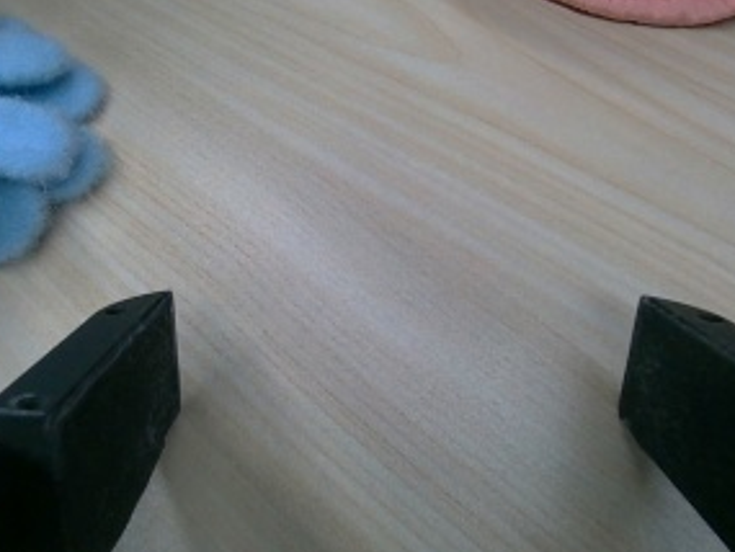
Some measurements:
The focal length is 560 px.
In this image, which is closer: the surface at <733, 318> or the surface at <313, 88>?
the surface at <733, 318>
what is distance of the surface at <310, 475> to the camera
approximately 3.8 inches
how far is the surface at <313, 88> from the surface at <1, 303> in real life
approximately 3.4 inches
